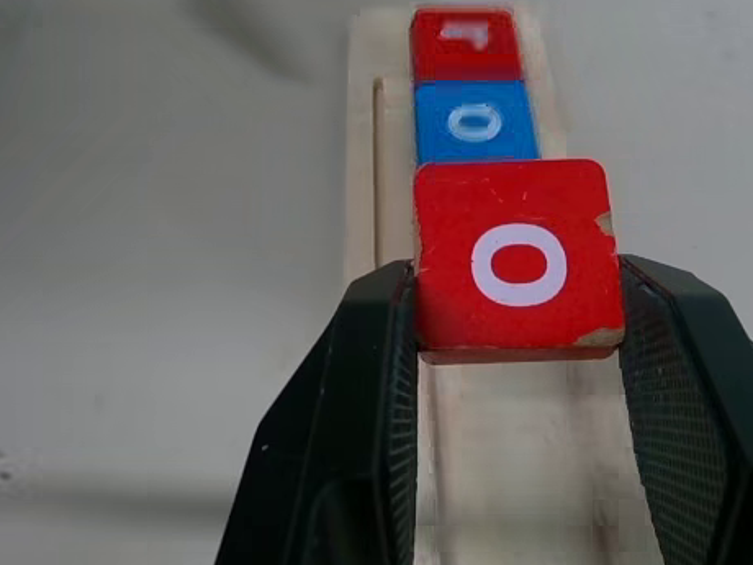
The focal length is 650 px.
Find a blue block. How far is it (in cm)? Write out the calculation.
Pixel: (467, 122)
Opposite edges: (417, 124), (531, 117)
Apparent size = √((531 − 417)² + (124 − 117)²) = 114 px
Real size ≈ 3.1 cm
Depth = focal length × real size / apparent size = 650 × 3.1 / 114 = 17.7 cm
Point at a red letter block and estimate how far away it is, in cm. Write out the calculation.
Pixel: (518, 261)
Opposite edges: (417, 264), (617, 257)
Apparent size = √((617 − 417)² + (264 − 257)²) = 200 px
Real size ≈ 2.9 cm
Depth = focal length × real size / apparent size = 650 × 2.9 / 200 = 9.4 cm
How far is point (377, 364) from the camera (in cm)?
7.0
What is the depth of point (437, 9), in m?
0.21
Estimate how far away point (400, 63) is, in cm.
19.8
